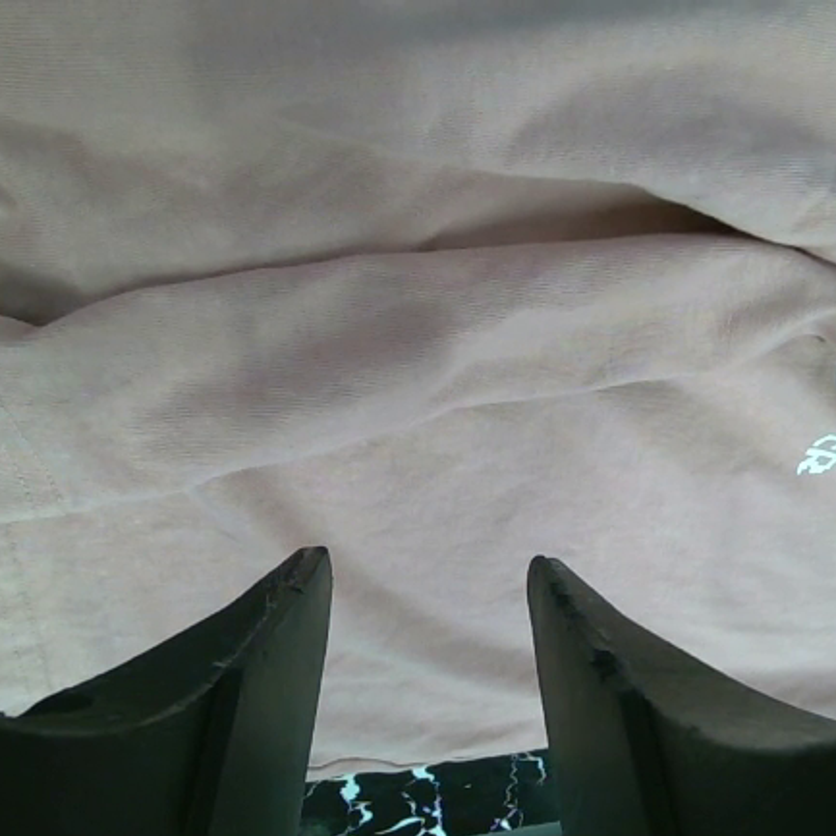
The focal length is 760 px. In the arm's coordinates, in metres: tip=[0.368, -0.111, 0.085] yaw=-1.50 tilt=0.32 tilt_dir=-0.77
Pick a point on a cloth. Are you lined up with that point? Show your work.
Cloth: pixel (661, 298)
Spot straight below the gripper: (383, 426)
Offset right in the picture ≈ 0.068 m
Offset up in the picture ≈ 0.029 m
Picture right, in the arm's axes = (cos(yaw), sin(yaw)) = (cos(-1.50), sin(-1.50)) = (0.071, -0.997)
Picture up, in the arm's axes = (-sin(yaw), cos(yaw)) = (0.997, 0.071)
Move = offset right × picture right + offset up × picture up = 0.068 × (0.071, -0.997) + 0.029 × (0.997, 0.071) = (0.034, -0.066) m
Target = tip + move = (0.368, -0.111) + (0.034, -0.066) = (0.402, -0.177) m
Length of the move = √(0.034² + (-0.066)²) = 0.074 m
Lined up (within 0.02 m)? 0.074 ≥ 0.02, so no
